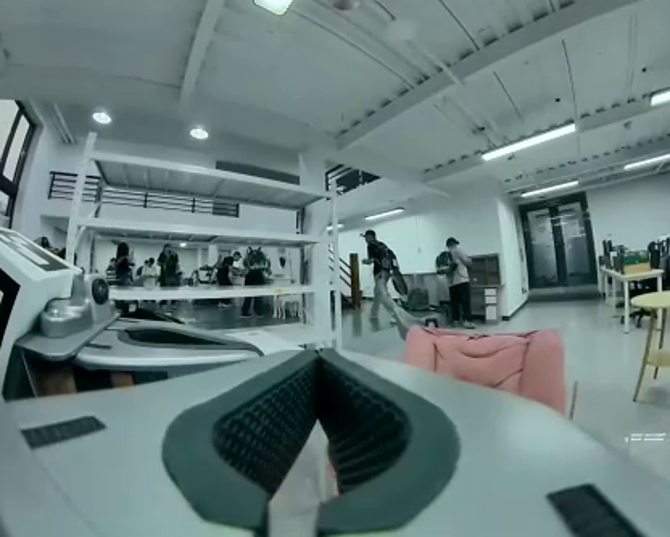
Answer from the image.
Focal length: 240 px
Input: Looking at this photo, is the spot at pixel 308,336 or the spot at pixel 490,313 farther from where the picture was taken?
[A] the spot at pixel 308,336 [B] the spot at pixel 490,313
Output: [B] the spot at pixel 490,313
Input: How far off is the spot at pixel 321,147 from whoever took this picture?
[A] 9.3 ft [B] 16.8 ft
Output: [A] 9.3 ft
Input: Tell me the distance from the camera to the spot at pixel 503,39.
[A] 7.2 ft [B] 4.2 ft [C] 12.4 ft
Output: [B] 4.2 ft
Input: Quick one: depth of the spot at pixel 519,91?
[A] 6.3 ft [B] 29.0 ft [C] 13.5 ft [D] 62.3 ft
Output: [A] 6.3 ft
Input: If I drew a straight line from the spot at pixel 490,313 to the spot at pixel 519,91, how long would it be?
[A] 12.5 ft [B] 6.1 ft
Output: [A] 12.5 ft
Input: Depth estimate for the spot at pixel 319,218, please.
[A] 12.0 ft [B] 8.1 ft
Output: [B] 8.1 ft
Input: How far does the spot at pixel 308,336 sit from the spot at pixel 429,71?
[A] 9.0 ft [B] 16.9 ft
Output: [A] 9.0 ft
